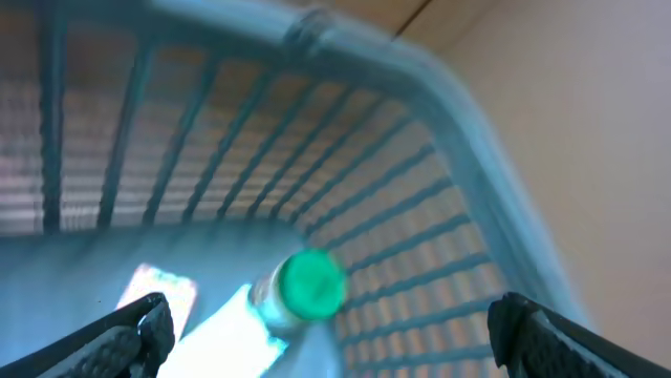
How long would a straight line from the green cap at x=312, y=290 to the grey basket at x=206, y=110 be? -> Approximately 0.182 m.
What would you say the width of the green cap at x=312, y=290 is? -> Approximately 0.064 m.
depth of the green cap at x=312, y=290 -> Approximately 0.315 m.
